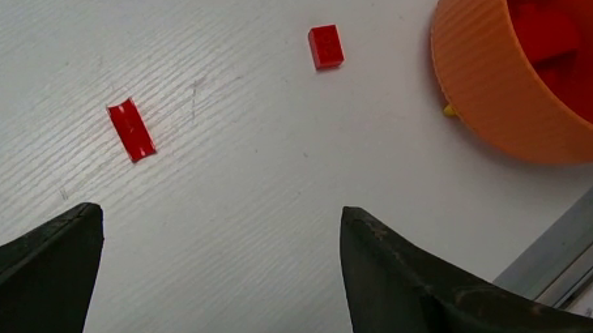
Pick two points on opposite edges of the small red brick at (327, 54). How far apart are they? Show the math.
Physical size ≈ 2.7 cm
Opposite edges: (321, 27), (331, 69)
Apparent size = sqrt((331 - 321)^2 + (69 - 27)^2) = 43 px
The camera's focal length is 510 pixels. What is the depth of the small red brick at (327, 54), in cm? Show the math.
Depth = focal length * physical size / apparent size = 510 * 2.7 / 43 = 32.0 cm
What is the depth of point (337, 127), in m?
0.318
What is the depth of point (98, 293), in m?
0.287
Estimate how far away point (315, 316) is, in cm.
29.9
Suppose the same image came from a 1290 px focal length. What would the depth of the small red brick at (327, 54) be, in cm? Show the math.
Depth = focal length * physical size / apparent size = 1290 * 2.7 / 43 = 81.0 cm
